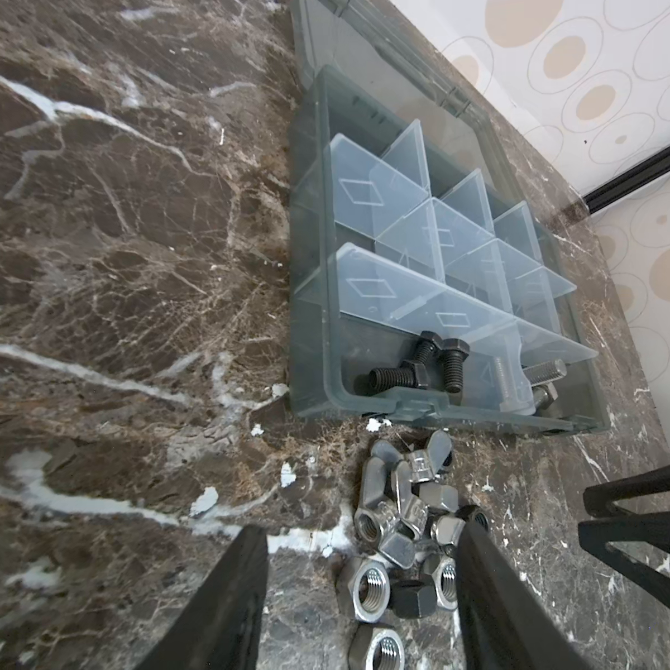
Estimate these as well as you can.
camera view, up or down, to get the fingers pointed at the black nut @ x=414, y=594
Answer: down
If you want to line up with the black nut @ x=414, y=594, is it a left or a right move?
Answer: right
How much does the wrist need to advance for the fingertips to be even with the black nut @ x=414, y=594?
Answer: 0.051 m
